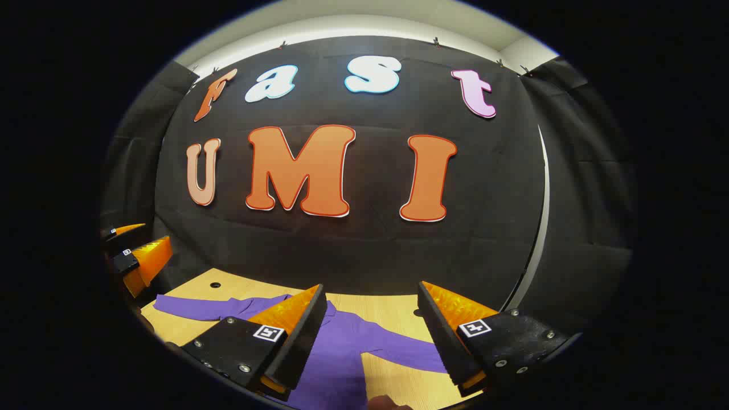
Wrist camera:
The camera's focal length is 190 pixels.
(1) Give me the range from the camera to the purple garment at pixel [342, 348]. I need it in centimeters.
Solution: Around 33.5 cm
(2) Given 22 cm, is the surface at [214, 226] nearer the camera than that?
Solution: No
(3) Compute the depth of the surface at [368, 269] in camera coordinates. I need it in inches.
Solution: Around 24.2 in
